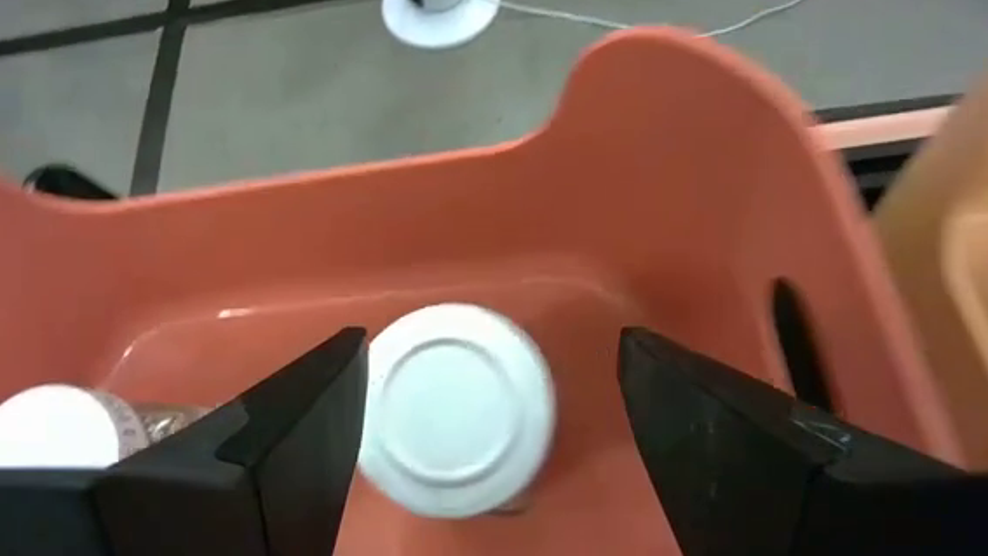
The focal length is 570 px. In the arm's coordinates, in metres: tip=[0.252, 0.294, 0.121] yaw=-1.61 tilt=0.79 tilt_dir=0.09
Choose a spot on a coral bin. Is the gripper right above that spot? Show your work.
Coral bin: pixel (668, 140)
Where the gripper would land: (499, 365)
Offset right in the picture ≈ 0.048 m
Offset up in the picture ≈ 0.063 m
Picture right, in the arm's axes = (cos(yaw), sin(yaw)) = (cos(-1.61), sin(-1.61)) = (-0.039, -0.999)
Picture up, in the arm's axes = (-sin(yaw), cos(yaw)) = (0.999, -0.039)
Move = offset right * picture right + offset up * picture up = 0.048 * (-0.039, -0.999) + 0.063 * (0.999, -0.039) = (0.061, -0.050) m
Target = tip + move = (0.252, 0.294) + (0.061, -0.050) = (0.313, 0.244) m
Distance to move = sqrt(0.061^2 + (-0.050)^2) = 0.079 m
Lined up (within 0.02 m)? 0.079 >= 0.02, so no
